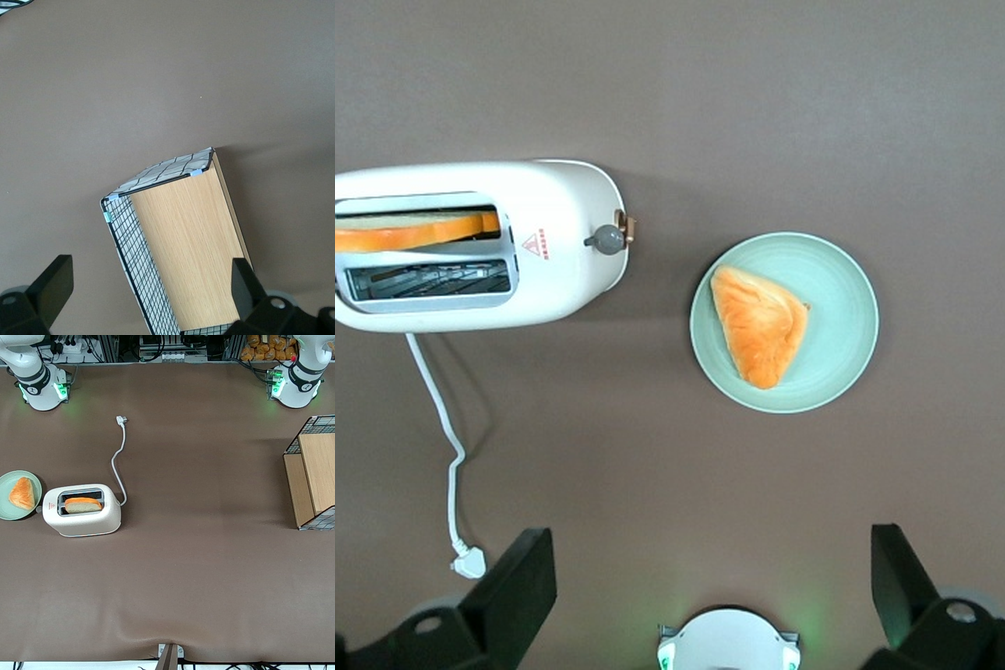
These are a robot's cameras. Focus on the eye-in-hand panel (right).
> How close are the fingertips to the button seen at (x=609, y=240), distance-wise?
roughly 323 mm
